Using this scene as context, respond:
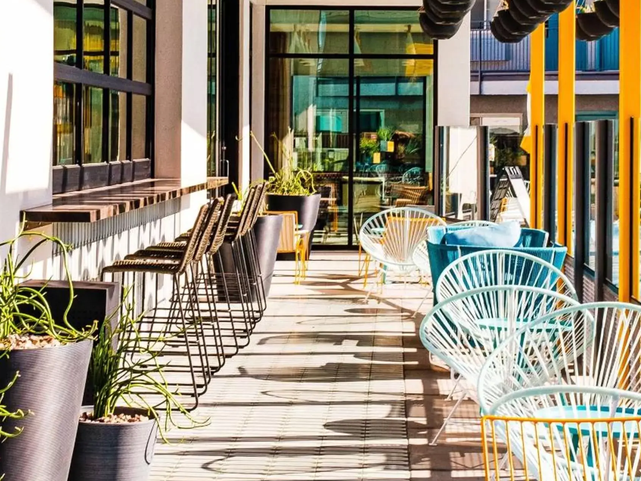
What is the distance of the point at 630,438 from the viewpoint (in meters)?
3.41

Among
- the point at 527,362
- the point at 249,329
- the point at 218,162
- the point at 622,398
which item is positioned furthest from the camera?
the point at 218,162

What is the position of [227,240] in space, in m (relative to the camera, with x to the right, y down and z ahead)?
(-0.66, 0.00, 9.53)

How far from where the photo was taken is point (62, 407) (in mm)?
3848

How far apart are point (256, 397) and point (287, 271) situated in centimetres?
695

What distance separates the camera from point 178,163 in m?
10.6

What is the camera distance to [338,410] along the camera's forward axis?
21.6 ft

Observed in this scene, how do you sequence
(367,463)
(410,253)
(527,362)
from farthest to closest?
(410,253) > (367,463) > (527,362)

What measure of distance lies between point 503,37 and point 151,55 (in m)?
2.72

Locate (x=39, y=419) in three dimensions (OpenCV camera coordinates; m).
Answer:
(-0.78, 0.50, 3.76)

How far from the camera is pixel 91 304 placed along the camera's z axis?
5238mm

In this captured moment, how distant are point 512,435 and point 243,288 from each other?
6686mm

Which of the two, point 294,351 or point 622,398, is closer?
point 622,398

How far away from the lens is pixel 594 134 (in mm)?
7289

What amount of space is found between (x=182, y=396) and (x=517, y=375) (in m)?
2.31

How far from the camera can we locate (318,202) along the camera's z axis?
1389 centimetres

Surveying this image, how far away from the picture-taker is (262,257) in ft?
34.1

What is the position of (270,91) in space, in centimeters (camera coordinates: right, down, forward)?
(-59, -176, 1578)

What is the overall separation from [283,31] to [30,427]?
1239 cm

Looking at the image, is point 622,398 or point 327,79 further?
point 327,79

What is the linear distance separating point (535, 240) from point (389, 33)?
8.11 metres

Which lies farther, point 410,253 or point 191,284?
point 410,253

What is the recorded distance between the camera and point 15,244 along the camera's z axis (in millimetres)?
5967
